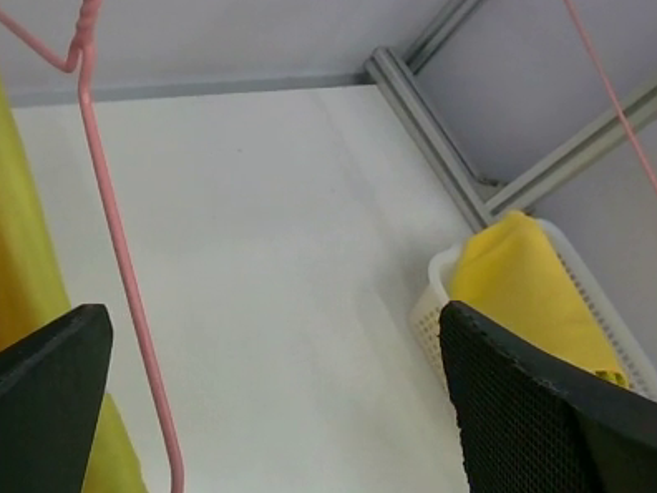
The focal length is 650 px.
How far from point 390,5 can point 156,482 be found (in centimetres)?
68.2

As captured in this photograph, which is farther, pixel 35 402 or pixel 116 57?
pixel 116 57

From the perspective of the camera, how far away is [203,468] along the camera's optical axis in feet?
1.913

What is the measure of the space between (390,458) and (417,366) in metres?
0.122

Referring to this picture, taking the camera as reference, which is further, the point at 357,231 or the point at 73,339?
the point at 357,231

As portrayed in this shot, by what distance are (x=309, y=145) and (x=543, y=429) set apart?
2.601ft

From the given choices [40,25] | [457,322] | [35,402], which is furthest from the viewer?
[40,25]

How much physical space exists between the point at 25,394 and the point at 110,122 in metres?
0.673

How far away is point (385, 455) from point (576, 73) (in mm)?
558

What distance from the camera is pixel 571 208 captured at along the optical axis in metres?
0.911

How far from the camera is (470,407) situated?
0.422 ft

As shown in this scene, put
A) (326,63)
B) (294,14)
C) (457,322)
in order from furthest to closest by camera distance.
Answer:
1. (326,63)
2. (294,14)
3. (457,322)

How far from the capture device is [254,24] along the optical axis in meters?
0.786

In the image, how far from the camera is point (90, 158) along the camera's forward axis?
680mm

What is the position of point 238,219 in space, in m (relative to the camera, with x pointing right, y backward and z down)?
(-0.105, -0.743, -0.031)

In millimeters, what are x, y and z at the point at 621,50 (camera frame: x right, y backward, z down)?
(363, -838, -245)

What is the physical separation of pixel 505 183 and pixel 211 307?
1.630 ft

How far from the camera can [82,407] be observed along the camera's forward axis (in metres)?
0.125

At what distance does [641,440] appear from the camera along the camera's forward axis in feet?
0.245

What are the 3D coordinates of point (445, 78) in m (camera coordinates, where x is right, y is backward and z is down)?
(0.182, -1.038, -0.264)

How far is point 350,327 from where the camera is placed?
75.1 cm

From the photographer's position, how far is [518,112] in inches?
37.77

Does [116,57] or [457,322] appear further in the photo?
[116,57]
